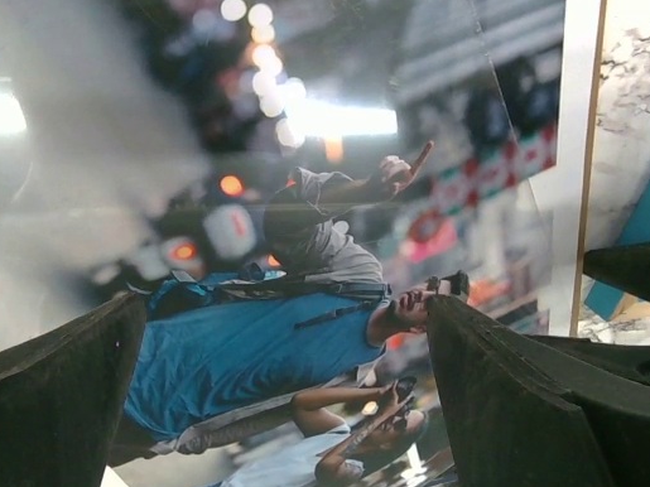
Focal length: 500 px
Given the spot at pixel (494,461) and the spot at pixel (443,285), the farther one from the lens is the spot at pixel (443,285).
Comparing the spot at pixel (396,135) with the spot at pixel (473,264), the object at greater depth is the spot at pixel (473,264).
When the spot at pixel (1,326) and the spot at pixel (242,338) are compared by distance to the camera, the closer is the spot at pixel (1,326).
